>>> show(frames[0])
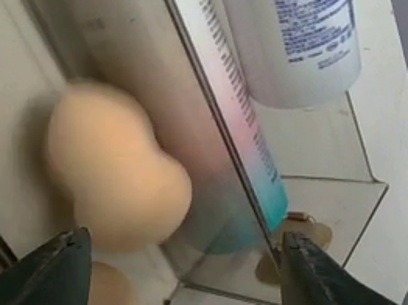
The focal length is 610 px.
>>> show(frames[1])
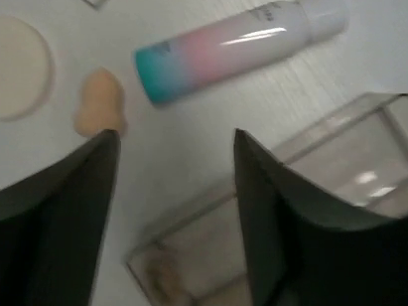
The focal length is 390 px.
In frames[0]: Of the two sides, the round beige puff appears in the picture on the left.
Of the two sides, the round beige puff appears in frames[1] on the left.
